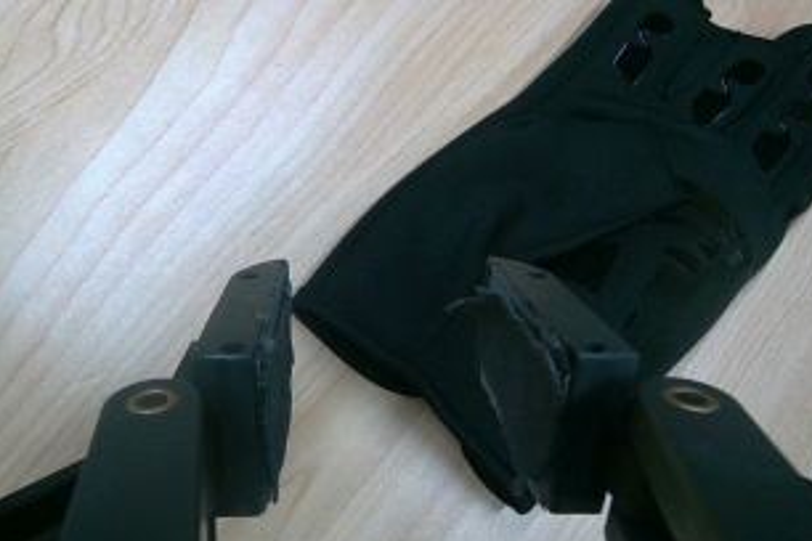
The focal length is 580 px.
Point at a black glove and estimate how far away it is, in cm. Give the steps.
Position in the image: (630, 181)
Opposite edges: (503, 107), (715, 319)
Apparent span = sqrt((715 - 503)^2 + (319 - 107)^2) = 300 px
True span: about 9.6 cm
Distance from the camera = focal length * true span / apparent span = 580 * 9.6 / 300 = 18.6 cm
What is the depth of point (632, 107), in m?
0.192
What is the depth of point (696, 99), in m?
0.195
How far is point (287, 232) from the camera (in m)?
0.181
